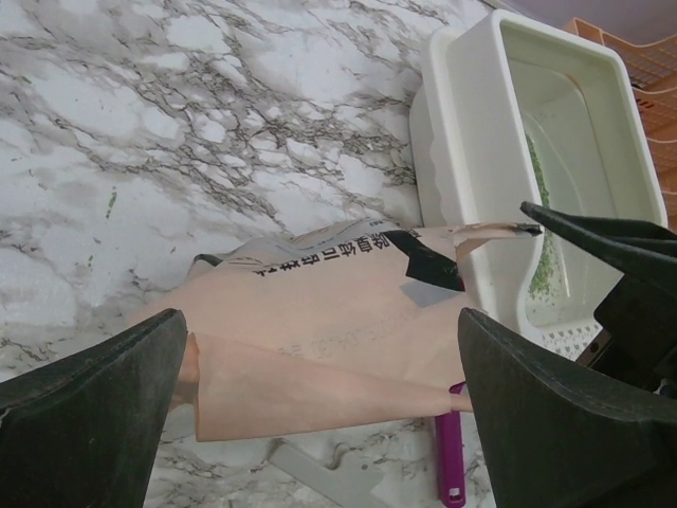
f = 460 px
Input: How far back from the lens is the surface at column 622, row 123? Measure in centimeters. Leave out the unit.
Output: 54.5
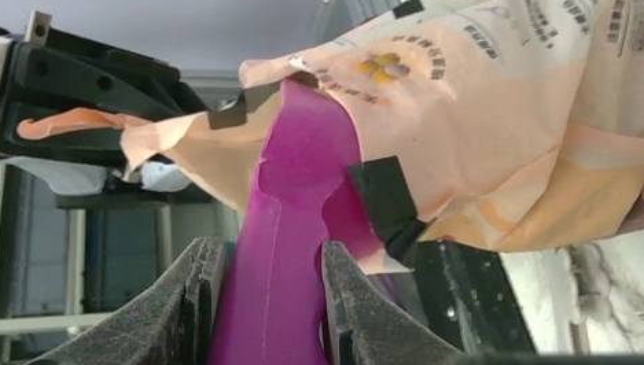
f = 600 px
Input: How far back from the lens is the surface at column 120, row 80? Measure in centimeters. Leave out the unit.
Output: 32.3
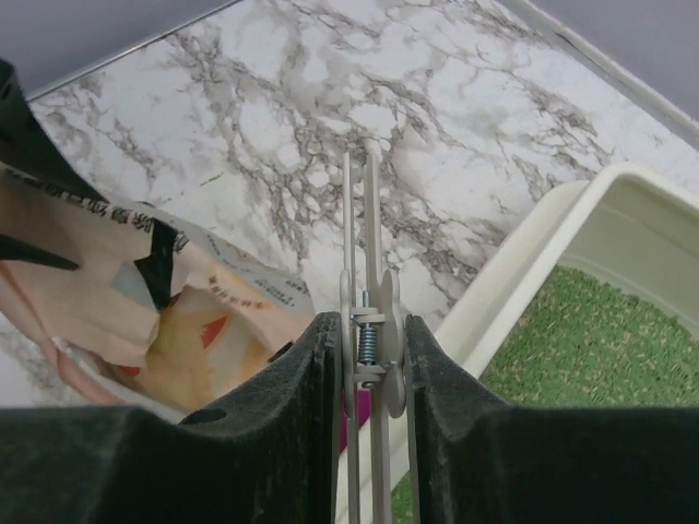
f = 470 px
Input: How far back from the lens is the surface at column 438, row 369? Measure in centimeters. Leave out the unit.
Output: 9.3
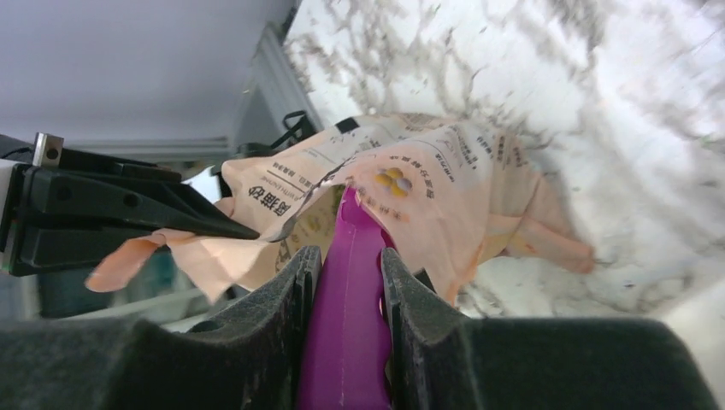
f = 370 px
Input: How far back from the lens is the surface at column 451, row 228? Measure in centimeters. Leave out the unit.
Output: 20.8
